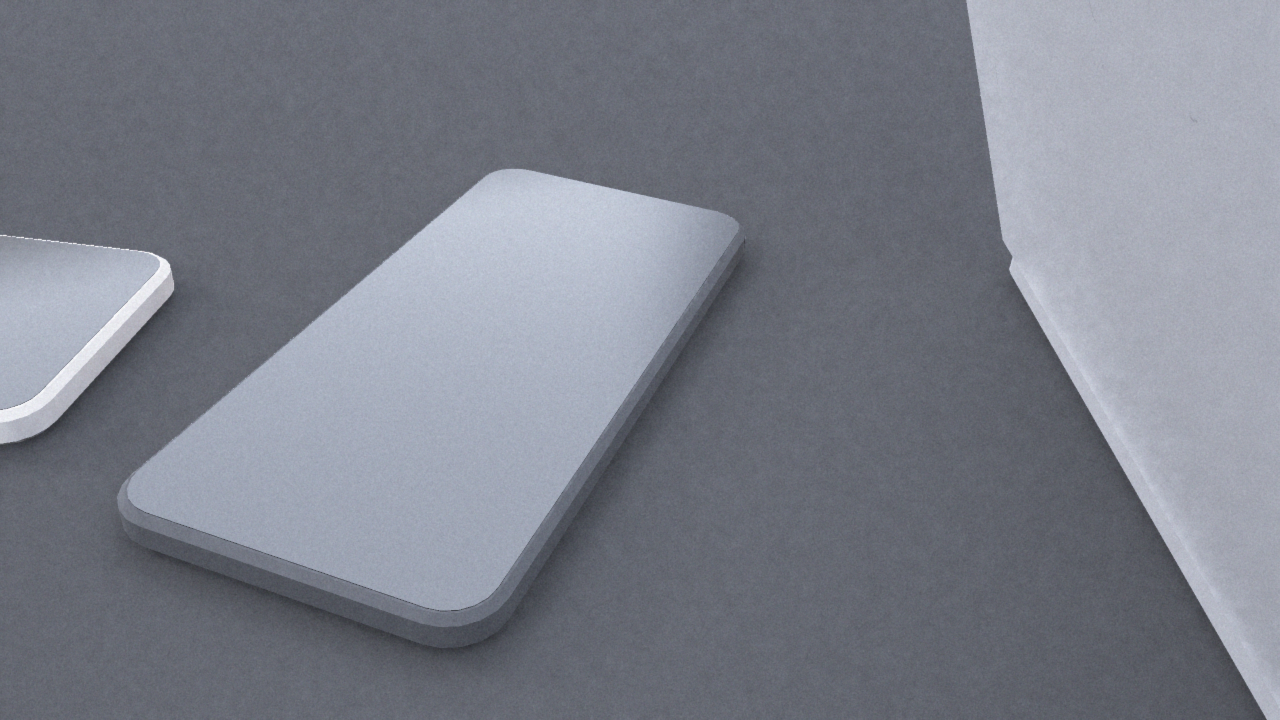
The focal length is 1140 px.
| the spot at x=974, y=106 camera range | 403 mm |
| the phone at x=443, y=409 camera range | 229 mm |
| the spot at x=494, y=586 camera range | 190 mm |
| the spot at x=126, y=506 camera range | 202 mm |
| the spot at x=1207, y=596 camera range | 202 mm |
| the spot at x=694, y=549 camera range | 212 mm |
